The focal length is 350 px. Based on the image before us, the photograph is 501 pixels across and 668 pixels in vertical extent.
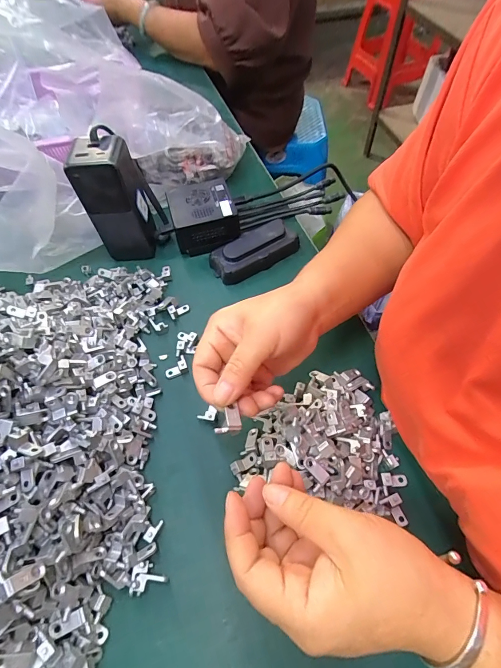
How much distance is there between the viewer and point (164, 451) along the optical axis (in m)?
0.314

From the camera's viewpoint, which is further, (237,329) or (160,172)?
(160,172)

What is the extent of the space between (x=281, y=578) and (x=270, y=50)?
0.786 m

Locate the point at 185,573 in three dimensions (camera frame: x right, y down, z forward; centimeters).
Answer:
(-4.9, 18.2, 26.6)

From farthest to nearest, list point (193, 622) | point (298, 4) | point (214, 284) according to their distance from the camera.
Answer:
1. point (298, 4)
2. point (214, 284)
3. point (193, 622)

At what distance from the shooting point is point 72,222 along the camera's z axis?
0.405 meters

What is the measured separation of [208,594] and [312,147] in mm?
989

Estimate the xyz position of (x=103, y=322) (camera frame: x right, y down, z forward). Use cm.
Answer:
(-14.9, -1.2, 35.6)

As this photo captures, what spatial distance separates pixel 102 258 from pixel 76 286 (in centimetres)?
5.7

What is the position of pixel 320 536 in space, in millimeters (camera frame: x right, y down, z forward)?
(36, 104, 180)

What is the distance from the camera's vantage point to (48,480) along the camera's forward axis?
0.259 meters

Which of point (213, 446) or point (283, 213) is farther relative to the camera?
point (283, 213)

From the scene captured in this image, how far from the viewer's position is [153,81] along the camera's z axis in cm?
37.7

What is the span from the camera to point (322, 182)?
0.492 metres

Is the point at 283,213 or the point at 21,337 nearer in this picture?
the point at 21,337

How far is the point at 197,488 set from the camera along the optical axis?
11.80 inches

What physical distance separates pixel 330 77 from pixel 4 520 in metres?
2.029

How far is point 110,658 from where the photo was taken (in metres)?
0.243

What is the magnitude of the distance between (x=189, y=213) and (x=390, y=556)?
0.371 meters

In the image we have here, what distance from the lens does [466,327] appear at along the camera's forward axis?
8.16 inches

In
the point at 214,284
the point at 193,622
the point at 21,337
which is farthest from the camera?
the point at 214,284

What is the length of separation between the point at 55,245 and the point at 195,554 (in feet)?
1.171

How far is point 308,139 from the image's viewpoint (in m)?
0.943
